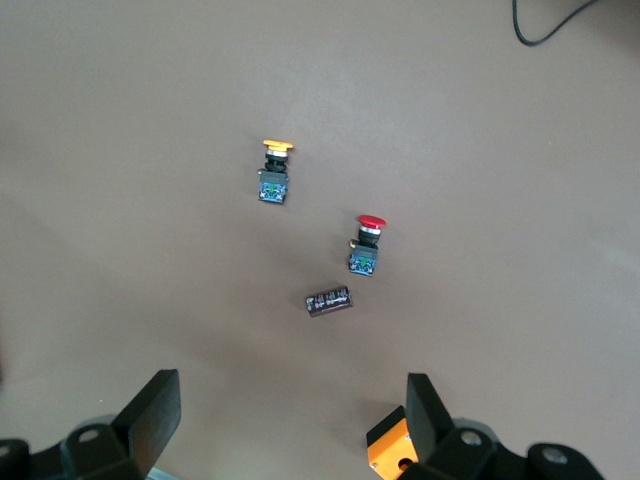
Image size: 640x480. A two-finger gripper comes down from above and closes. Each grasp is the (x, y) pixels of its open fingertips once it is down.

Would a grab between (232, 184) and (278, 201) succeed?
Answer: No

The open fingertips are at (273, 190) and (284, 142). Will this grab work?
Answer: No

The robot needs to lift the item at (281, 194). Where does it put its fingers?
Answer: [[253, 168], [297, 175]]

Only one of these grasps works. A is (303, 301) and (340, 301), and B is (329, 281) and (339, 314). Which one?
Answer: B

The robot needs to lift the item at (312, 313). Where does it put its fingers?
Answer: [[324, 284], [334, 314]]

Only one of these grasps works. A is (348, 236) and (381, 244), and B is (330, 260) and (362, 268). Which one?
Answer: A

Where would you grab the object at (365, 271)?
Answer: [[344, 238], [384, 248]]

